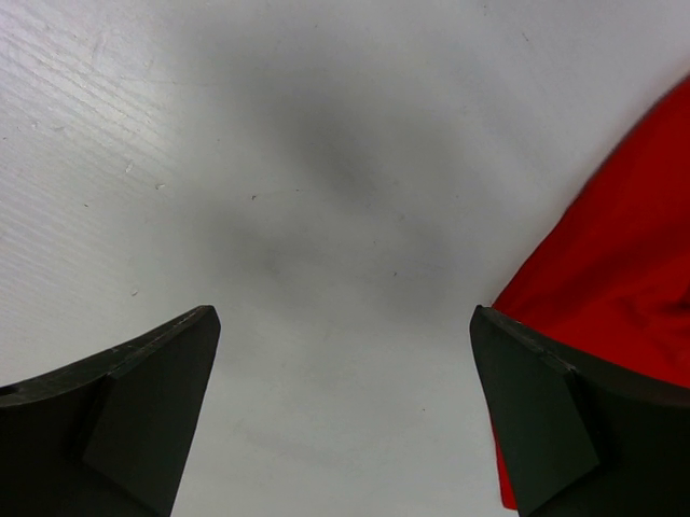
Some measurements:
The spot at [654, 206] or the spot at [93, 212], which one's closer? The spot at [93, 212].
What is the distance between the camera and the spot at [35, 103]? 14.0 cm.
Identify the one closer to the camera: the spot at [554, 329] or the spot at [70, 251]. The spot at [70, 251].
